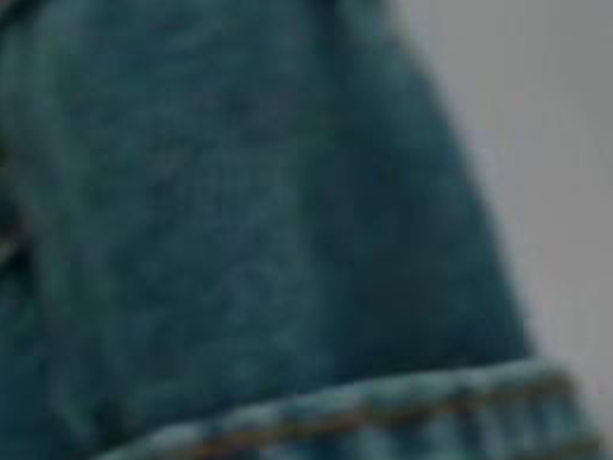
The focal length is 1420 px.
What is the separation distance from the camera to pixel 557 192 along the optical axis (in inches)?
14.78

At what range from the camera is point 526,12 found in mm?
363

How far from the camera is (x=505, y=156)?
1.248 feet

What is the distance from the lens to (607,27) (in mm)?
352
